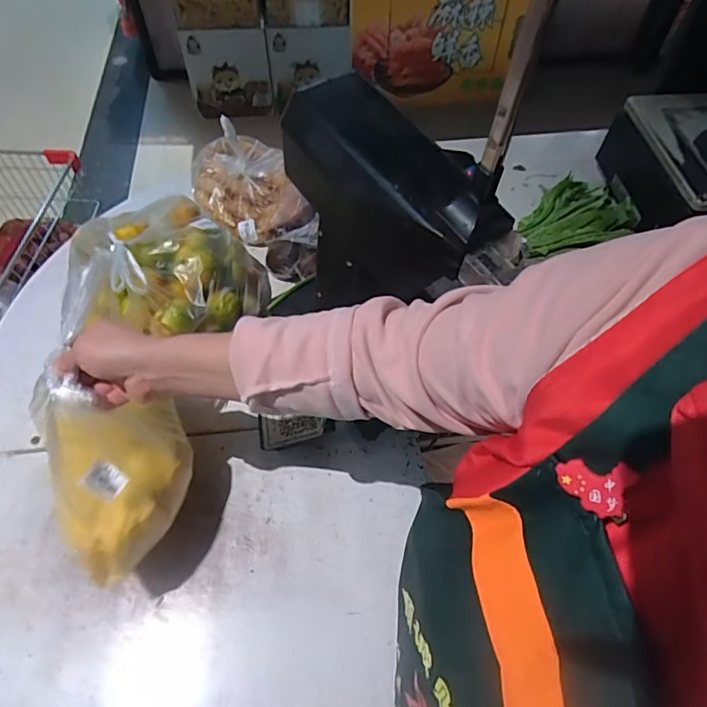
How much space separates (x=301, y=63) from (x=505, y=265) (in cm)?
218.0

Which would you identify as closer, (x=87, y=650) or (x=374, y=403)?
(x=374, y=403)

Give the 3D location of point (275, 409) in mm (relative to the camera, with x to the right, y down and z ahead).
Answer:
(-70, 50, 445)

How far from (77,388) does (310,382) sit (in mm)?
234

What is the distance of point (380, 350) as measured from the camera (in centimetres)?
39.6

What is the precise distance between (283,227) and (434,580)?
64.5cm

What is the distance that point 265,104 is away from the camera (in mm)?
2361

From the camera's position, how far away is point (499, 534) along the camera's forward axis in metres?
0.26

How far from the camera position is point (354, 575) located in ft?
1.96

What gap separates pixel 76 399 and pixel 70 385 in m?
0.01

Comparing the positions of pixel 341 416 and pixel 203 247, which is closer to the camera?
pixel 341 416

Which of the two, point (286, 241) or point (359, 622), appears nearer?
point (359, 622)

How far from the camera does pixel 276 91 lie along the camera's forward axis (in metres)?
2.31

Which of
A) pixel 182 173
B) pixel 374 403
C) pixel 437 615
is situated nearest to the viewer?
pixel 437 615

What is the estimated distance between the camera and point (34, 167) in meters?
1.17

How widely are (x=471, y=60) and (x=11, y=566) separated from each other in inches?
97.14

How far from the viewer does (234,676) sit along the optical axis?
54.3cm

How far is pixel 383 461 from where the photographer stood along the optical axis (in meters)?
0.67

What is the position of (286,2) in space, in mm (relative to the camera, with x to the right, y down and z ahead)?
(-261, -1367, 1972)

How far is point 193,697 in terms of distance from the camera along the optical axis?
1.744 ft

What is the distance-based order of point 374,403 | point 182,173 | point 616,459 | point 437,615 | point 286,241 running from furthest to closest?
point 182,173, point 286,241, point 374,403, point 437,615, point 616,459

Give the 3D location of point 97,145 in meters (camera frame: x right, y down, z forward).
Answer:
(-1.126, -0.917, 2.238)

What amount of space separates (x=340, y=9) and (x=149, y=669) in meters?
2.28
